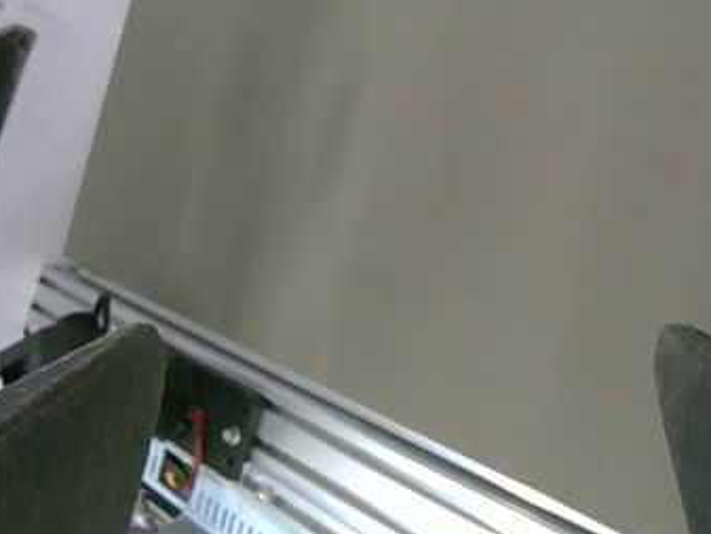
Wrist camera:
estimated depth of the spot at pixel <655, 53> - 17.9in
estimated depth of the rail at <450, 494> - 20.3in
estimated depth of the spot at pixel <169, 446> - 28.4in
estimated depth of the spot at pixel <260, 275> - 26.5in
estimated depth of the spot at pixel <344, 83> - 25.0in
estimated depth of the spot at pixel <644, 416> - 17.1in
